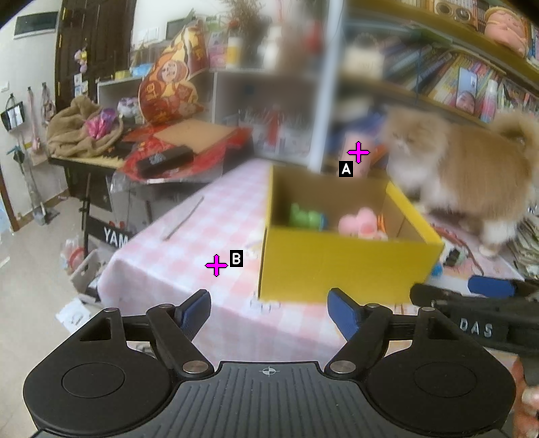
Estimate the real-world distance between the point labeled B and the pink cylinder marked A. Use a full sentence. The point labeled B and the pink cylinder marked A are 482mm apart.
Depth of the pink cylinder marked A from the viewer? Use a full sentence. The z-distance from the camera to the pink cylinder marked A is 629mm.
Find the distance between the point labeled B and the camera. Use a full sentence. The camera sees the point labeled B at a depth of 393mm.
